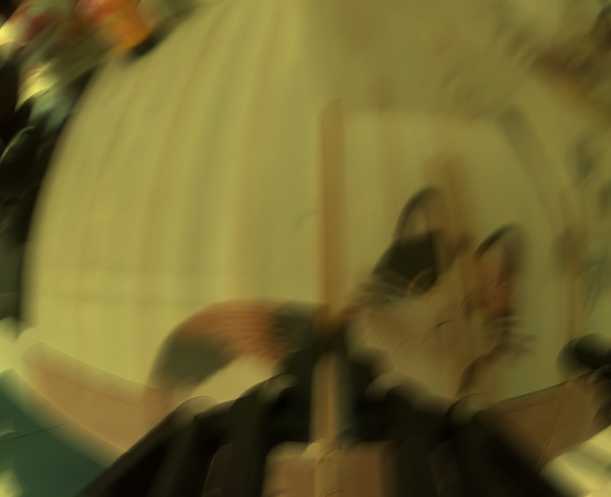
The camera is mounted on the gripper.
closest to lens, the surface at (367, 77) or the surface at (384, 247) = surface at (384, 247)
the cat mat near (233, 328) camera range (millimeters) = 162
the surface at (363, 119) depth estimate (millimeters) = 182
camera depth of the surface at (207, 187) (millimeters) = 184
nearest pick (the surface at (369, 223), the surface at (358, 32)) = surface at (369, 223)
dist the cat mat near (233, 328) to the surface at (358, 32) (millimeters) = 278
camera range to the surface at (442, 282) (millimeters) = 153
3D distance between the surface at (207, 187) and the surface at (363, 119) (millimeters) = 121
